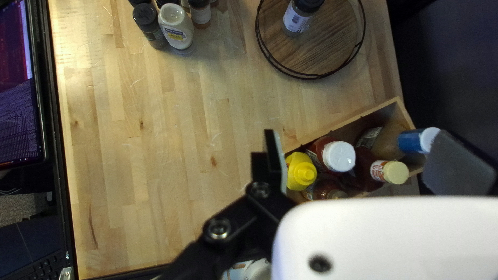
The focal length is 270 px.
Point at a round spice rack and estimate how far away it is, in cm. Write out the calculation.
Pixel: (308, 55)
Opposite edges: (257, 39), (363, 39)
Apparent size = 363 - 257 = 106 px
Physical size ≈ 24.6 cm
Distance from the camera = focal length · physical size / apparent size = 270 · 24.6 / 106 = 62.7 cm
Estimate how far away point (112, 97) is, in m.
0.585
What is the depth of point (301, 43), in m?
0.601
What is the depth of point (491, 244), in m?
0.070
